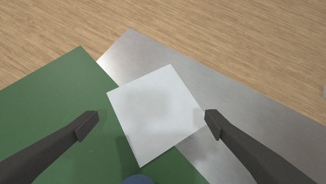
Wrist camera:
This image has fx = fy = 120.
Input: Check if point column 244, row 41 is closer to camera than the tile at column 156, row 112. True or false?
Output: False
Input: How far is point column 24, row 129 from where the picture was taken, in centimeters? Just the number.
Output: 12.4
Input: Now determine: point column 151, row 129 or point column 201, row 14, which is farther from the camera?
Output: point column 201, row 14
Input: Looking at this photo, would you say point column 4, row 71 is nearer to the camera than point column 289, row 131? True or false?
Output: False
